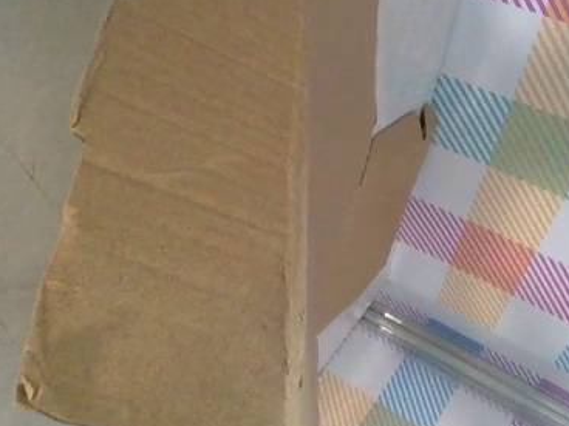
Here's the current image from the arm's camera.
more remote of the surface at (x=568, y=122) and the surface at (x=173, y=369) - the surface at (x=568, y=122)
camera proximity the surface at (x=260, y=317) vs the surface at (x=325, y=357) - the surface at (x=260, y=317)
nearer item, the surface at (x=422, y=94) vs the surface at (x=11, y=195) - the surface at (x=11, y=195)
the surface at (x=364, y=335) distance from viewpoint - 0.932 meters
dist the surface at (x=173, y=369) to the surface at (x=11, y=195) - 0.161 meters
